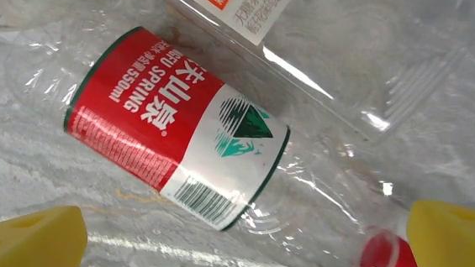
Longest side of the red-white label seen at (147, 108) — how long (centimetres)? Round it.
9
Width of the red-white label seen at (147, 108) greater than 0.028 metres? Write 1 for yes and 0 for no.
1
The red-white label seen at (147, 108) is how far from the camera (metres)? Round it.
0.14
